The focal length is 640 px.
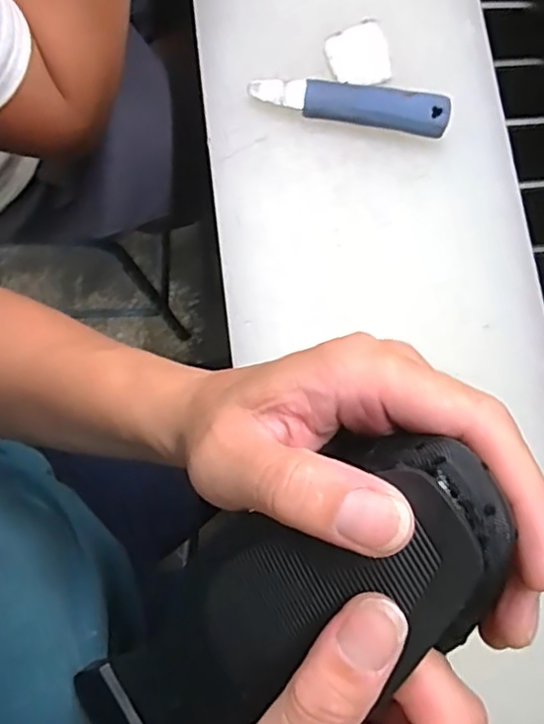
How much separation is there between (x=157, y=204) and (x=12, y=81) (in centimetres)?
30.0

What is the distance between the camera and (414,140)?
51.0 cm

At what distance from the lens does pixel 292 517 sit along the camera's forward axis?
0.593ft

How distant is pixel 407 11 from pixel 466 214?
182mm

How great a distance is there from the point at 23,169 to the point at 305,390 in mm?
531

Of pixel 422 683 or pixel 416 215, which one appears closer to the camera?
pixel 422 683

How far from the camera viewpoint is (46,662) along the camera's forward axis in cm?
34.0

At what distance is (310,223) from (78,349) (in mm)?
240

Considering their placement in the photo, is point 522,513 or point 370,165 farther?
point 370,165

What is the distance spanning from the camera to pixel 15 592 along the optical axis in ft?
1.14

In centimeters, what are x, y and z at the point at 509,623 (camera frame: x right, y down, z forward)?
(7.7, 8.4, 19.5)

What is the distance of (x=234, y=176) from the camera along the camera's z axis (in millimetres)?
509

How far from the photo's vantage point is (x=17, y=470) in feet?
1.76

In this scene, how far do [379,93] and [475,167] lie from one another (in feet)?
0.31

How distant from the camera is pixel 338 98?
51.0 cm

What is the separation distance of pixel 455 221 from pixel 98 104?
0.29 m

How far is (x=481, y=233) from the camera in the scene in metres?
0.49

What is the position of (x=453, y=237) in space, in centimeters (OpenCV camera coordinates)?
(14.4, -9.5, 49.6)

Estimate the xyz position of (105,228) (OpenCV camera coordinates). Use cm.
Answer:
(-17.9, -14.5, 72.4)

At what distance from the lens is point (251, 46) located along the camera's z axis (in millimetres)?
539
